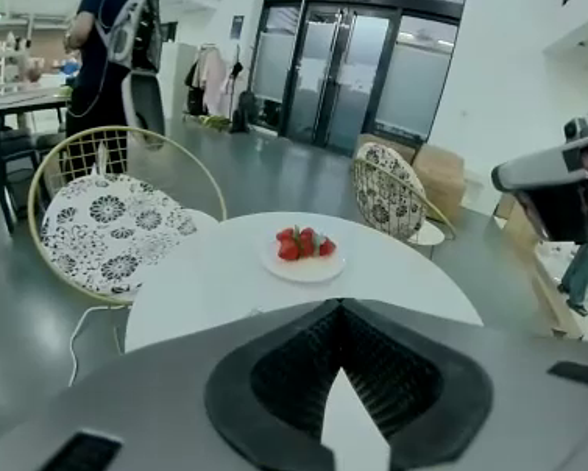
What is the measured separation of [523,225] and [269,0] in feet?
18.368

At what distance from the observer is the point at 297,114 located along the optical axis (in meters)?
3.830

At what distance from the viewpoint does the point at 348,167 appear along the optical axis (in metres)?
3.309

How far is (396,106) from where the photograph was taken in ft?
9.854

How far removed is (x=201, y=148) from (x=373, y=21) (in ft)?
10.594

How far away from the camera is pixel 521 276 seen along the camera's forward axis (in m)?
1.735

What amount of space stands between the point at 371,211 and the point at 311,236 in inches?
23.33

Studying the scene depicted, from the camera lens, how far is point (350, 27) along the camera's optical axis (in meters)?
2.729

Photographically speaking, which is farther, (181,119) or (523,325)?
(181,119)

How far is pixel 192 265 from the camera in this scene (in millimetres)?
349

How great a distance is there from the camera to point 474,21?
1.654m

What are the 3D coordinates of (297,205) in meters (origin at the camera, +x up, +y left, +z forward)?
(0.283, -0.026, 2.221)

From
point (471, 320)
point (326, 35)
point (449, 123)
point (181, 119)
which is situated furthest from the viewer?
point (181, 119)

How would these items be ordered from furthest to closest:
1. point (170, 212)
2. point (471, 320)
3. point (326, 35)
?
1. point (326, 35)
2. point (170, 212)
3. point (471, 320)

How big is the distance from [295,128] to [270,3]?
2.434 meters

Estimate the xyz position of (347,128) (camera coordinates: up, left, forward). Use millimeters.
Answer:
(1753, -845, 3538)

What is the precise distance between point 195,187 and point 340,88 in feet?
9.065

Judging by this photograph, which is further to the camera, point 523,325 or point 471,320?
point 523,325

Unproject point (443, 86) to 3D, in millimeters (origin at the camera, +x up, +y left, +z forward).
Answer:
(1937, -1952, 2311)

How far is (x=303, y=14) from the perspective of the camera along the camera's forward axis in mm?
2900

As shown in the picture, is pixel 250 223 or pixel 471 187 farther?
pixel 471 187

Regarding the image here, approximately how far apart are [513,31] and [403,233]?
135.20 inches

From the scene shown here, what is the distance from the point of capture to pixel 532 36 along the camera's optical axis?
1336 mm
